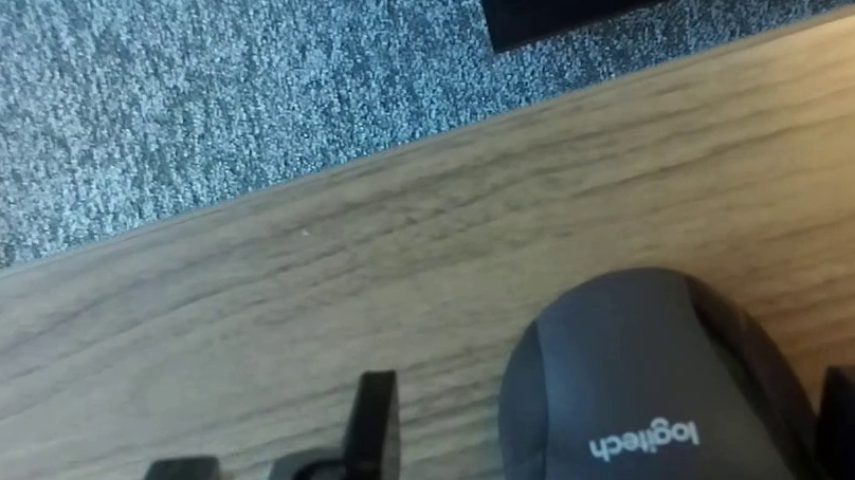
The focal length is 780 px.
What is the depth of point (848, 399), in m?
0.150
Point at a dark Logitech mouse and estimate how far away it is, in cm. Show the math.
Pixel: (658, 421)
Edge pixels: (498, 421), (814, 421)
Apparent span = 814 − 498 = 316 px
Real span ≈ 6.5 cm
Depth = focal length × real span / apparent span = 780 × 6.5 / 316 = 16.0 cm
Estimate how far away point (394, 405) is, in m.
0.142
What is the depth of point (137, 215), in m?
1.026
